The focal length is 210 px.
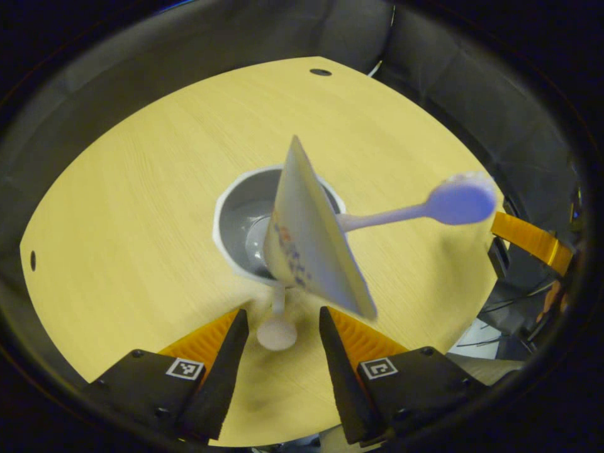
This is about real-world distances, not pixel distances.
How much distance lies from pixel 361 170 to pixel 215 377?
27.4cm

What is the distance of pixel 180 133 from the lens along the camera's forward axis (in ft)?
0.800

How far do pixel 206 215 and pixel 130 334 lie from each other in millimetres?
199

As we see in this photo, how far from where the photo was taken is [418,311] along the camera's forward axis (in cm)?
19.9

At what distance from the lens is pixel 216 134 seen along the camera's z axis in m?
0.246

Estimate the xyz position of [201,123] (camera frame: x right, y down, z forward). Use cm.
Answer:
(-15.8, -19.1, 25.6)

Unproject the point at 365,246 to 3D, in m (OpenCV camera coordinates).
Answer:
(0.073, 0.026, 0.223)

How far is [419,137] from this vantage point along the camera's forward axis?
30.6 cm

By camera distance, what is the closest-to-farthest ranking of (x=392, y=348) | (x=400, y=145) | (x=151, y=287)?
(x=392, y=348), (x=151, y=287), (x=400, y=145)

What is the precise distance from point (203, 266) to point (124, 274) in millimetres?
112

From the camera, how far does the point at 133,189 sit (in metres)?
0.199

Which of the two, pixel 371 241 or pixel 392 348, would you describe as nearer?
pixel 392 348

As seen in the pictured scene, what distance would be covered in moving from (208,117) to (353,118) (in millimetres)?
245

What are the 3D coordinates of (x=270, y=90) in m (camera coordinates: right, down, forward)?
(-0.055, -0.308, 0.309)

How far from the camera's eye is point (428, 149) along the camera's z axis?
0.969 ft

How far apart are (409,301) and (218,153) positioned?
32.1 centimetres

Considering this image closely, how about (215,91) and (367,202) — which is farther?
(215,91)

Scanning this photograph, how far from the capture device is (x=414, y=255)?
0.734 feet

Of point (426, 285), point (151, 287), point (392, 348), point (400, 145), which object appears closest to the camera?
point (392, 348)

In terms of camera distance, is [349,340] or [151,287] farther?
[151,287]

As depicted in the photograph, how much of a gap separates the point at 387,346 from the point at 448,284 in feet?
0.654

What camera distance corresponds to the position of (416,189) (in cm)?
25.0

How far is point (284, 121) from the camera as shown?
268mm
